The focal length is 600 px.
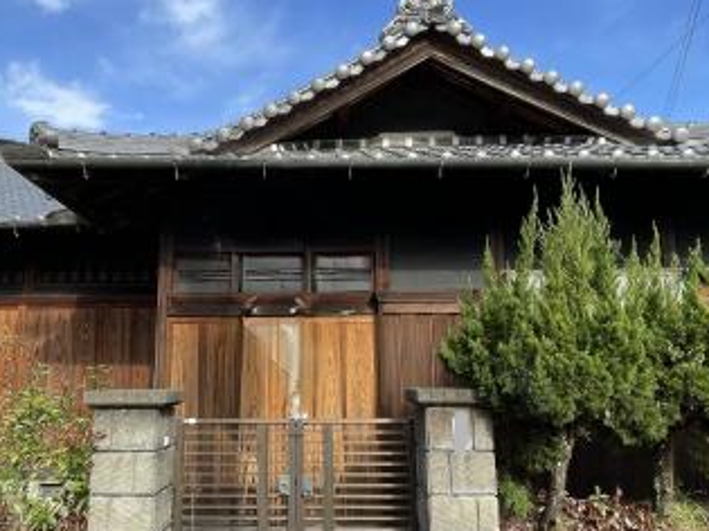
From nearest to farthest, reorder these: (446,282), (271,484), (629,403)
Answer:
(629,403) < (271,484) < (446,282)

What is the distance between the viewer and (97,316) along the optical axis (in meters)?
7.29

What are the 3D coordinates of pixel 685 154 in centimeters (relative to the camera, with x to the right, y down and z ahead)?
(305, -102, 596)

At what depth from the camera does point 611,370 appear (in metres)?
4.42

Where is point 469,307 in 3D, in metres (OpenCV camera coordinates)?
(0.96, 0.37, 5.22)

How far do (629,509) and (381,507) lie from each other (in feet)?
6.45

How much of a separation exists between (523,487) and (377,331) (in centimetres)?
207

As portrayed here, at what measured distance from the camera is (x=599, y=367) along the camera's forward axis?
14.3 ft

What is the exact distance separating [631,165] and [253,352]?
13.2 ft

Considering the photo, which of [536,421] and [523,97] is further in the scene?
[523,97]

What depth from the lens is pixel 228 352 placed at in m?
6.14

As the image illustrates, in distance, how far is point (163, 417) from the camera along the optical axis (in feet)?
14.4

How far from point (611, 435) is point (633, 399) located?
876 millimetres

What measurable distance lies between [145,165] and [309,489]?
3.30 m

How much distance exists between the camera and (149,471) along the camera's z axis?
414 cm

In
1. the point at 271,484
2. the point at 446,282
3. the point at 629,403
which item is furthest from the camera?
the point at 446,282

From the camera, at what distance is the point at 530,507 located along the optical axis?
15.7 ft

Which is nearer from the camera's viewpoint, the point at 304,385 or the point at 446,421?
the point at 446,421

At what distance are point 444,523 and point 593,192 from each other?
383 cm

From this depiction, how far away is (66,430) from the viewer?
5.48 m

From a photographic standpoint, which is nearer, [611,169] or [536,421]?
[536,421]

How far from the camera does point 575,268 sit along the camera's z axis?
15.4 ft

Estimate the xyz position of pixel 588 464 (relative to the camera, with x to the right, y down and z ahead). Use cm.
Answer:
(214, 186, 571)
